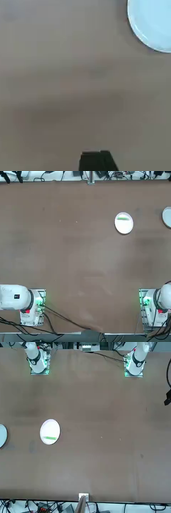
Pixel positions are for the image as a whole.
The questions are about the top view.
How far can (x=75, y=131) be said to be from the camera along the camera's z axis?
623 millimetres

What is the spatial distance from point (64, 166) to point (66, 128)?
8.7 centimetres

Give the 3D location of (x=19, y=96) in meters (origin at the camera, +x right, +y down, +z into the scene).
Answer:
(-0.140, 0.023, 0.590)

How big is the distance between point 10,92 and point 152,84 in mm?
297

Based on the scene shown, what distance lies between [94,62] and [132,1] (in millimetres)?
140

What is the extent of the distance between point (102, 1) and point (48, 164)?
14.36 inches

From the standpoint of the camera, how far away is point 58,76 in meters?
0.592

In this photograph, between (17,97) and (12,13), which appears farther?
(17,97)

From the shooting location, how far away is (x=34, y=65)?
1.904 ft

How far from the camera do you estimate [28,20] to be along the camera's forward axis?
0.558 metres

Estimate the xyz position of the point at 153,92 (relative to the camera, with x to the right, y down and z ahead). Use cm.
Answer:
(13.9, 1.4, 62.6)

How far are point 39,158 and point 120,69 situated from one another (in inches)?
10.30

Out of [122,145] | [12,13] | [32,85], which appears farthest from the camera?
[122,145]

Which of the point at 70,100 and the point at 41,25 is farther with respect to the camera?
the point at 70,100

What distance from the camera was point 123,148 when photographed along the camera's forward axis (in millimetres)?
646

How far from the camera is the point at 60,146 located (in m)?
0.626

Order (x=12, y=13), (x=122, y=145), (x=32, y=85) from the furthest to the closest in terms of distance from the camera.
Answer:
(x=122, y=145) > (x=32, y=85) > (x=12, y=13)

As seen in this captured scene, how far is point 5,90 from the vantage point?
58.3cm

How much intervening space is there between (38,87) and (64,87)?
0.177 feet

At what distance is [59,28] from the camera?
570mm

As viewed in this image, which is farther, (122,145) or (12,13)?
(122,145)

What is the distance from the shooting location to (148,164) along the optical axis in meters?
0.661

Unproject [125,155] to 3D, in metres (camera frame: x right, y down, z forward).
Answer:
(0.083, 0.151, 0.649)
